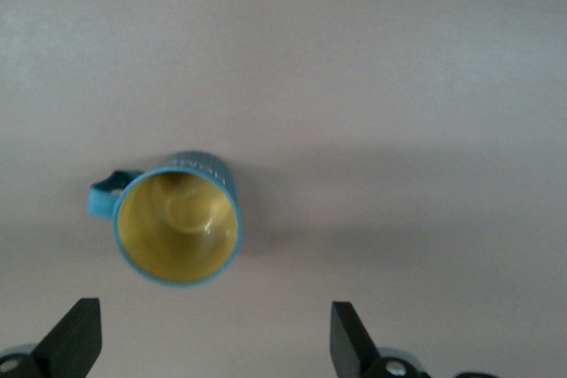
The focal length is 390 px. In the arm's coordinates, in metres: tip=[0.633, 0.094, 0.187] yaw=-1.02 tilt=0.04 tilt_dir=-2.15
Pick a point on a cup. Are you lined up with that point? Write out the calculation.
Cup: pixel (173, 212)
Spot straight below the gripper: (227, 204)
Error right in the image ≈ -0.047 m
Error up in the image ≈ -0.008 m
Image right, in the arm's axes = (cos(yaw), sin(yaw)) = (cos(-1.02), sin(-1.02)) = (0.523, -0.852)
Image up, in the arm's axes = (-sin(yaw), cos(yaw)) = (0.852, 0.523)
Move = error right × image right + error up × image up = -0.047 × (0.523, -0.852) + (-0.008) × (0.852, 0.523) = (-0.031, 0.036) m
New position = tip + move = (0.633, 0.094) + (-0.031, 0.036) = (0.602, 0.130) m
Length of the move = √((-0.031)² + 0.036²) = 0.048 m
Lined up (within 0.02 m)? 0.048 ≥ 0.02, so no
